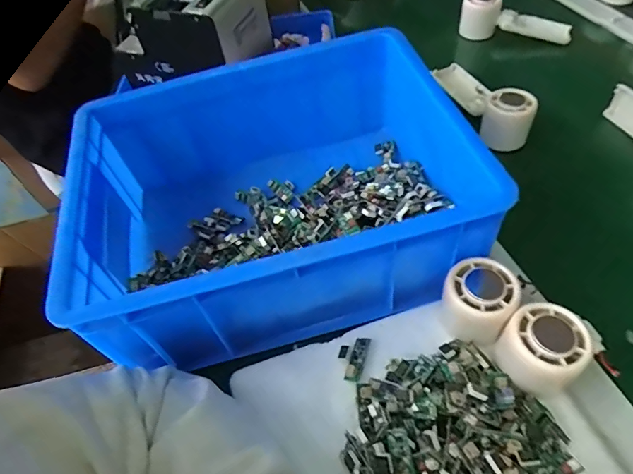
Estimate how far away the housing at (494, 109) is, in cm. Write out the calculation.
Edges: (431, 73), (536, 114)
Real size ≈ 14.4 cm
Size in pixels = √((536 - 431)² + (114 - 73)²) = 113 px
Focal length ≈ 440 px
Distance from the camera = focal length · real size / size in pixels = 440 · 14.4 / 113 = 56.1 cm
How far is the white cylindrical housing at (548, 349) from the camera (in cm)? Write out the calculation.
Edges: (511, 380), (577, 315)
Real size ≈ 6.9 cm
Size in pixels = √((577 - 511)² + (380 - 315)²) = 93 px
Distance from the camera = focal length · real size / size in pixels = 440 · 6.9 / 93 = 32.6 cm
